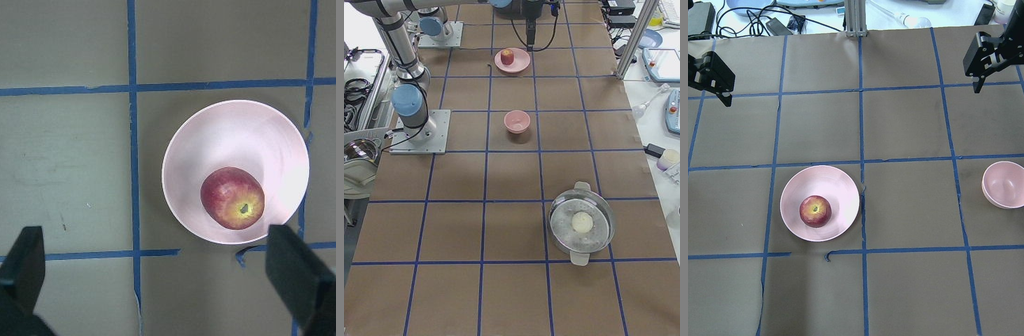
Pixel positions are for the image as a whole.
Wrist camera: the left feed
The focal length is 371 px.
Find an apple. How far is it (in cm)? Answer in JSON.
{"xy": [232, 199], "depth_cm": 45.0}
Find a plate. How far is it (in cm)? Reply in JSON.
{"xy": [240, 131], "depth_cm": 50.4}
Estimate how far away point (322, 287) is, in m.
0.106
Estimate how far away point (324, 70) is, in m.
0.499
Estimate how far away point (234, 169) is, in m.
0.492
